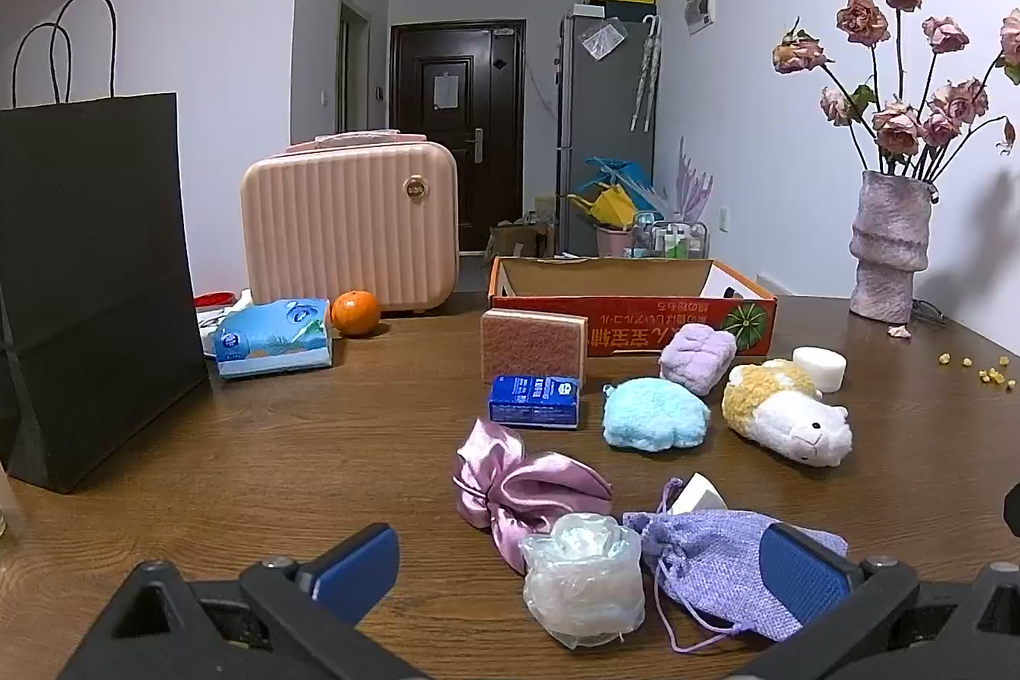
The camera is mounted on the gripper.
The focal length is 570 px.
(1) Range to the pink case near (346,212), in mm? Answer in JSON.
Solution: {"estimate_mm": 676}
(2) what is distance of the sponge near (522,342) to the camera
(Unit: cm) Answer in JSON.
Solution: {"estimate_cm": 52.8}
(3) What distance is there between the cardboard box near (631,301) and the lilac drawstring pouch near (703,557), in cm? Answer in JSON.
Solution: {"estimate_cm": 36.0}
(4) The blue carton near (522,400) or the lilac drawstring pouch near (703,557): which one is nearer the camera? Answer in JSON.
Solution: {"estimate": "lilac drawstring pouch"}
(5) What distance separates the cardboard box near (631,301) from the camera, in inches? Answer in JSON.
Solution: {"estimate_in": 23.7}
